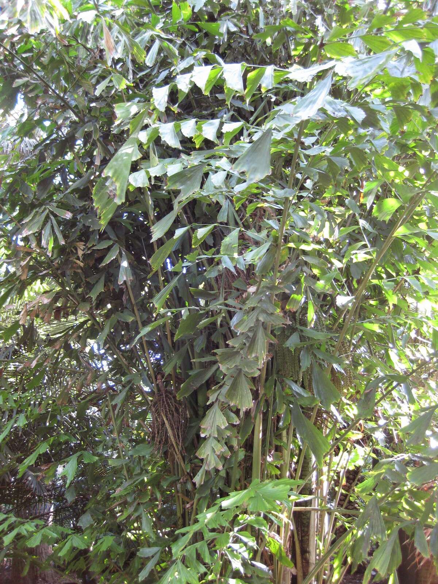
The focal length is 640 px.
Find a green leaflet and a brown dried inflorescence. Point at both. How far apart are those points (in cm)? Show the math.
Green leaflet: at (122, 167), depth: about 205.5 cm
Brown dried inflorescence: at (172, 417), depth: about 294.5 cm
Gap across the image: about 98.8 cm
Depth gap = 294.5 - 205.5 = 89.0 cm
Distance = sqrt(gap across the image^2 + depth gap^2) = sqrt(98.8^2 + 89.0^2) = 133.0 cm
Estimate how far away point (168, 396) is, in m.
2.977
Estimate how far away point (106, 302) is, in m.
3.294
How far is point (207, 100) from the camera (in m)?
3.299
